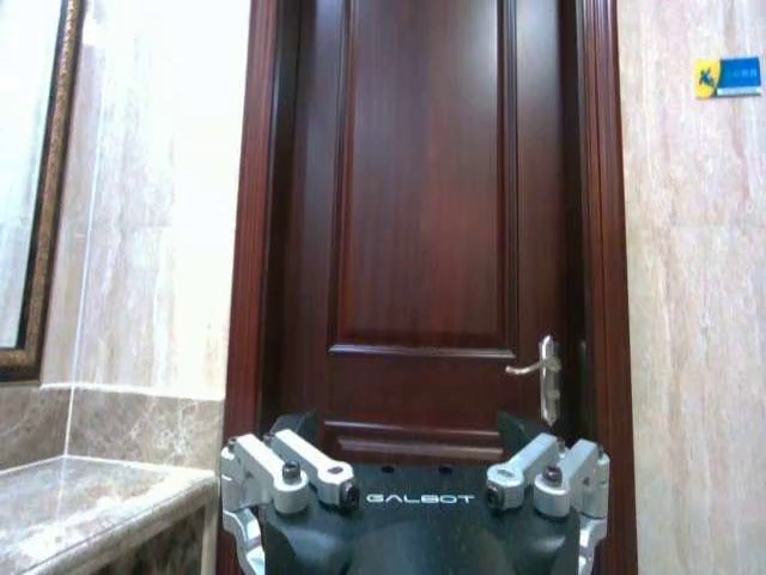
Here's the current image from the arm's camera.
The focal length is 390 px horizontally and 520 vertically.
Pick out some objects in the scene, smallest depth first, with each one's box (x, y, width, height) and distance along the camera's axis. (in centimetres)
1. blue and yellow sign: [695, 58, 66, 41], 84.3 cm
2. framed mirror: [0, 0, 81, 382], 86.9 cm
3. dark red wooden door: [263, 0, 304, 460], 98.2 cm

